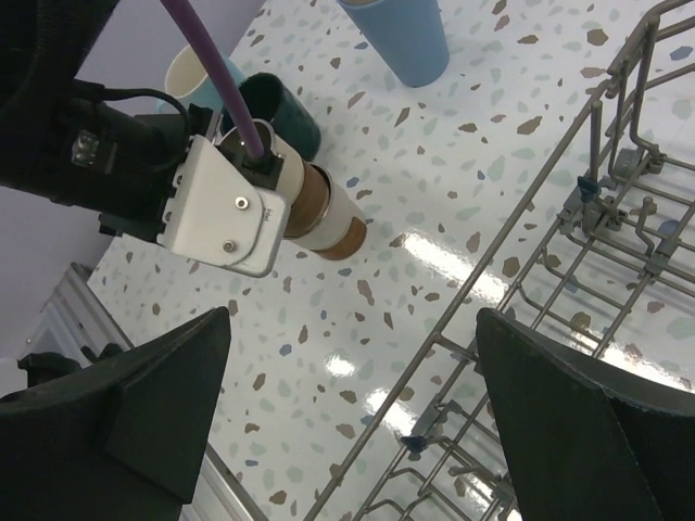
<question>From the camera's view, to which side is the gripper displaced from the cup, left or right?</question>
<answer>Right.</answer>
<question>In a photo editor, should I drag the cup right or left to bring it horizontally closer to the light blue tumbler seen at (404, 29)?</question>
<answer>Right.</answer>
